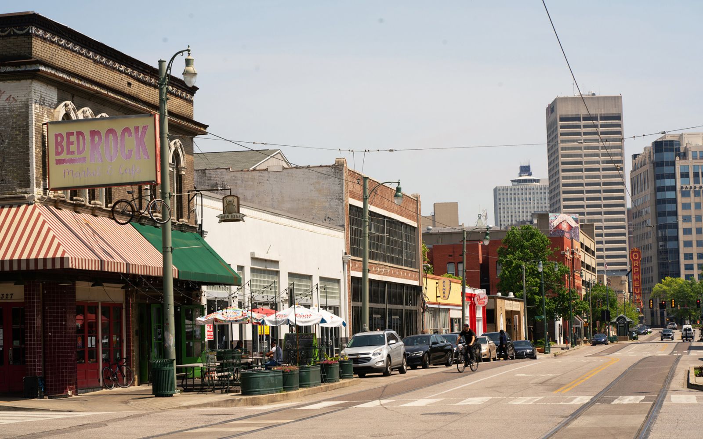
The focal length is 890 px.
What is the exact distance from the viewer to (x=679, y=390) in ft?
73.9

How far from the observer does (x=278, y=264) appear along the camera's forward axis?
4038 centimetres

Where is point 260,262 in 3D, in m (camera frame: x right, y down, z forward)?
(-3.94, 1.86, 38.66)

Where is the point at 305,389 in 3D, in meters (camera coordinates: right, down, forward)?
(-1.35, 4.96, 25.98)

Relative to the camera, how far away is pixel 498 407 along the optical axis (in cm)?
1916

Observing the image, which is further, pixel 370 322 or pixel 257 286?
pixel 370 322

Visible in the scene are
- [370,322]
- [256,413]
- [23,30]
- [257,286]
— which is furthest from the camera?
[370,322]

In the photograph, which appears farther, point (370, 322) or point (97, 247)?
point (370, 322)

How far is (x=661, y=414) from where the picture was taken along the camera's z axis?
16641mm

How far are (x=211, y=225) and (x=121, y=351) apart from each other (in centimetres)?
785

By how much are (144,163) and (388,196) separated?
31510mm

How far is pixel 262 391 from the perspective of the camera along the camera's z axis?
23.8m

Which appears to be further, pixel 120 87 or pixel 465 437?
pixel 120 87

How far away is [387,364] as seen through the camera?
3466 cm

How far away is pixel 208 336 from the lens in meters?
33.2

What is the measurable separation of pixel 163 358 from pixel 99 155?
8439mm

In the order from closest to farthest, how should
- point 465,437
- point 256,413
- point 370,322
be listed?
point 465,437 < point 256,413 < point 370,322

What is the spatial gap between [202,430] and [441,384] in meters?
12.6

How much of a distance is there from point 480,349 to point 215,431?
80.9 feet

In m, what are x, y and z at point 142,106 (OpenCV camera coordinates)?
(-6.78, -3.67, 28.91)

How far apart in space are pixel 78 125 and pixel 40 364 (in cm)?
654

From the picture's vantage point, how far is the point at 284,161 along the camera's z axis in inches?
2388

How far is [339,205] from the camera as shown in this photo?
4834cm
